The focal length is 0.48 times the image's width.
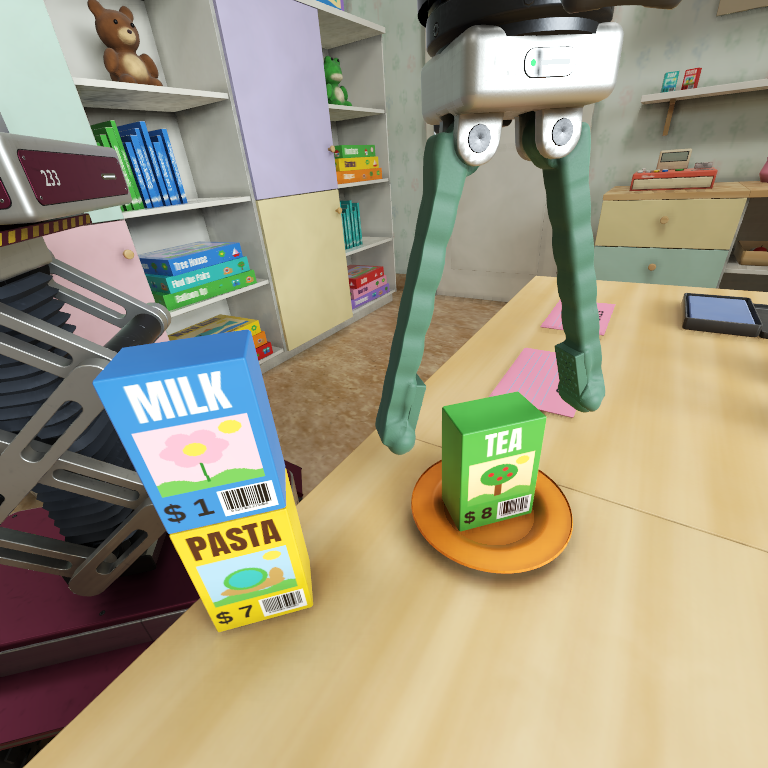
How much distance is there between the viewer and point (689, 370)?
39.8cm

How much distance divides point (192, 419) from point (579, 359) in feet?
0.614

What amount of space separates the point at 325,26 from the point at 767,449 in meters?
2.490

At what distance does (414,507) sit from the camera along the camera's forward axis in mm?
253

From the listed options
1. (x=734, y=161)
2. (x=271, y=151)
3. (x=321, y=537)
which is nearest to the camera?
(x=321, y=537)

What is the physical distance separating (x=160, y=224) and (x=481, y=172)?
1.777 metres

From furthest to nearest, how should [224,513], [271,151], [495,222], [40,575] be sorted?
1. [495,222]
2. [271,151]
3. [40,575]
4. [224,513]

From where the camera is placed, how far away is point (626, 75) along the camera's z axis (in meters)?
1.838

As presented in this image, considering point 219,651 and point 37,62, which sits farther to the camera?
point 37,62

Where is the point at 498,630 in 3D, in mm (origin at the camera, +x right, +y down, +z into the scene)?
(57, 123, 193)

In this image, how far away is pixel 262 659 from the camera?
0.190 meters

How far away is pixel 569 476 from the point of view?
281mm

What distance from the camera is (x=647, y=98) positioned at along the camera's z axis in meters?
1.719

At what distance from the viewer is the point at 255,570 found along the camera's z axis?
187 mm

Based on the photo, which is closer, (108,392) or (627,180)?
(108,392)

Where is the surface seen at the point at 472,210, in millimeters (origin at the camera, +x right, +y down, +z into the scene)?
(559, -1095, 2456)

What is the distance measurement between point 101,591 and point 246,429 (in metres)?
0.691

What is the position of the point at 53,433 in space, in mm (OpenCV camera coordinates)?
(-465, 70, 547)

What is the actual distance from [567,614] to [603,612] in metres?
0.018

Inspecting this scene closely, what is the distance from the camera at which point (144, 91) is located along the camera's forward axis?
124.5 cm

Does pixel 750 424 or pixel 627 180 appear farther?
pixel 627 180

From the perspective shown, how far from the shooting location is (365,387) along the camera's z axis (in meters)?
1.750

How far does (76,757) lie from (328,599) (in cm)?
11.7
